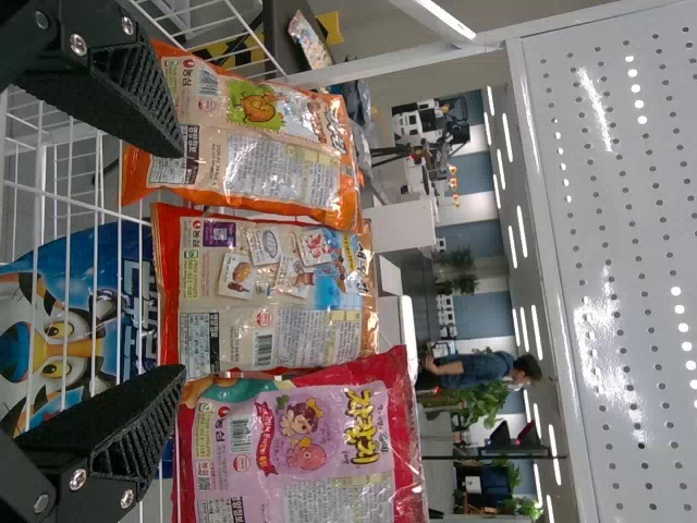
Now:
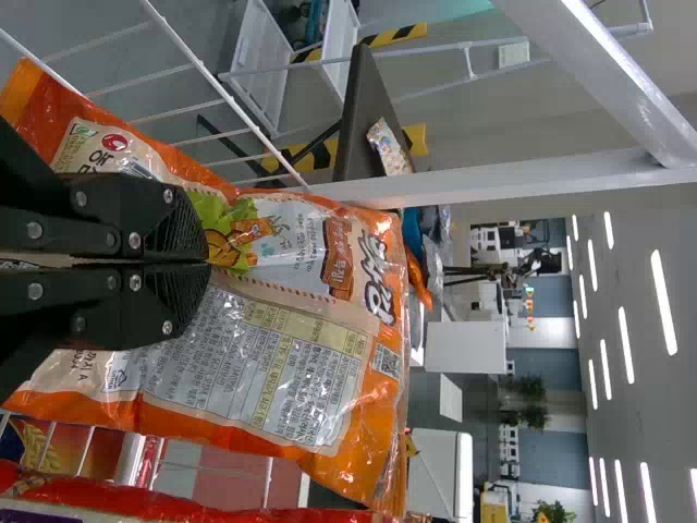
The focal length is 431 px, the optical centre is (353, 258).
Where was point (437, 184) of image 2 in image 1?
[355, 66]
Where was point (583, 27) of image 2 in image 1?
out of view
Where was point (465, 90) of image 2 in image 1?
out of view
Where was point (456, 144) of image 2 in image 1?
[369, 30]
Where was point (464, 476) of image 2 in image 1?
[407, 329]
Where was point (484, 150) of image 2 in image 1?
[394, 34]
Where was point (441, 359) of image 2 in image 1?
[379, 241]
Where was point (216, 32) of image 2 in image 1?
out of view
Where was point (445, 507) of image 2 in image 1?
hidden
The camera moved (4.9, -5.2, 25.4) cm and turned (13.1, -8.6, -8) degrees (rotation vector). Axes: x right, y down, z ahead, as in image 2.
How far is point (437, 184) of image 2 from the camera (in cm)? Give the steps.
Match in image 1: (355, 66)
Lens distortion: small
With the camera's turn undone = (355, 66) rotated by (-13.1, 8.6, 8) degrees = (437, 179)
Disparity in y = 179 - 184 = -5 px, too small to triangulate
Depth ≈ 25.2 cm
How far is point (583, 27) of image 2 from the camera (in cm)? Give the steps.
Match in image 1: out of view, so can't triangulate
Depth ≈ 14.7 cm
